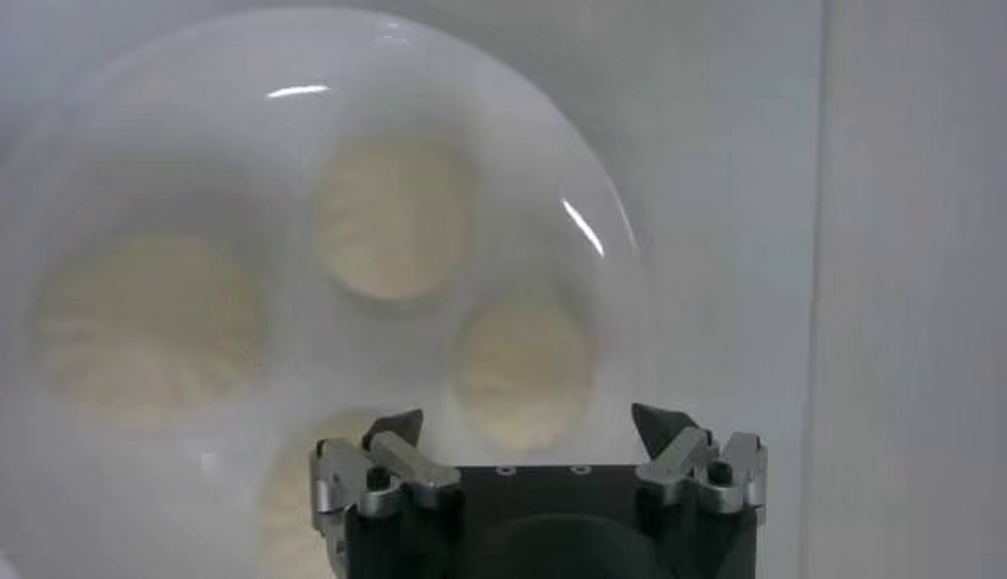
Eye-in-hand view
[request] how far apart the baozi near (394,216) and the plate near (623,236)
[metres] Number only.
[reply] 0.131
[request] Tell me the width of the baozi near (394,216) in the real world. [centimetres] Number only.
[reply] 7.7
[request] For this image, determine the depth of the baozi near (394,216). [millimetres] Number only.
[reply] 268
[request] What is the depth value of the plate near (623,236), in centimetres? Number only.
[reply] 30.2
